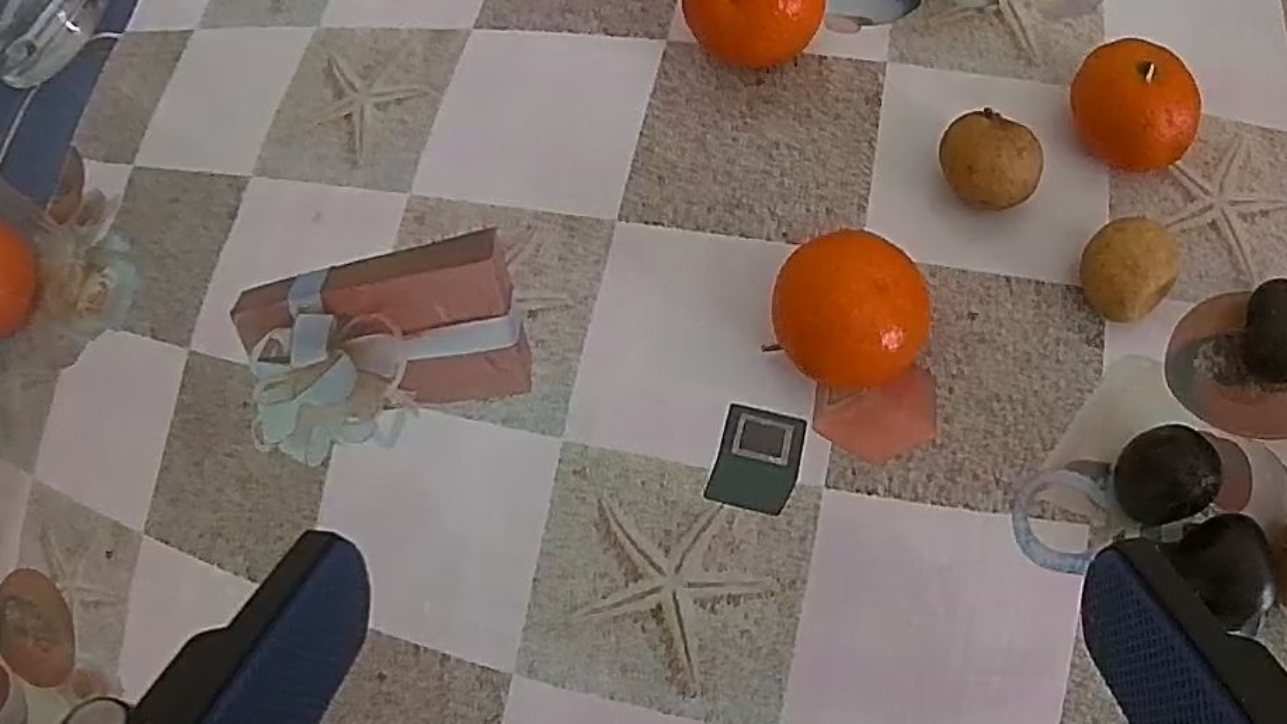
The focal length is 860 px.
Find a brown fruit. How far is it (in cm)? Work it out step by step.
Pixel: (987, 155)
Opposite edges: (940, 138), (1037, 184)
Apparent size = √((1037 - 940)² + (184 - 138)²) = 107 px
True size ≈ 2.7 cm
Depth = focal length × true size / apparent size = 860 × 2.7 / 107 = 21.7 cm
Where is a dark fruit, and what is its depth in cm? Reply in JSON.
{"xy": [1167, 472], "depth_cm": 17.6}
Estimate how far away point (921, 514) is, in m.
0.198
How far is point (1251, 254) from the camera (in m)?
0.209
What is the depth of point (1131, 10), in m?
0.241
